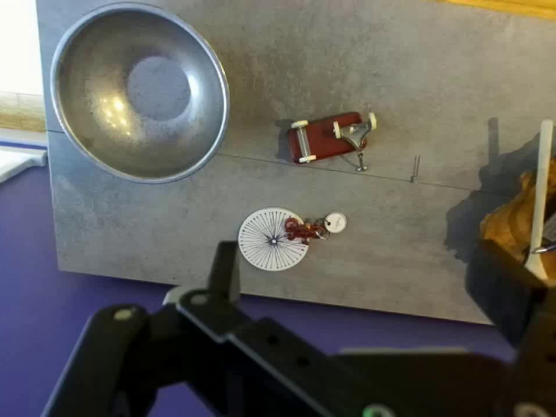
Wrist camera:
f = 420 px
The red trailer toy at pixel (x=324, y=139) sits 0.54 m from the camera.
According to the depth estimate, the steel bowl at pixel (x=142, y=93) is 0.55 m from the camera.
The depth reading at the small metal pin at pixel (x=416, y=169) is 0.58 m.
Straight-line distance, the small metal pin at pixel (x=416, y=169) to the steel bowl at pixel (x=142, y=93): 0.38 m.
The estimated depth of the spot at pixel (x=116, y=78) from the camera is 0.53 m.
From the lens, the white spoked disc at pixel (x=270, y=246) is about 0.62 m away.
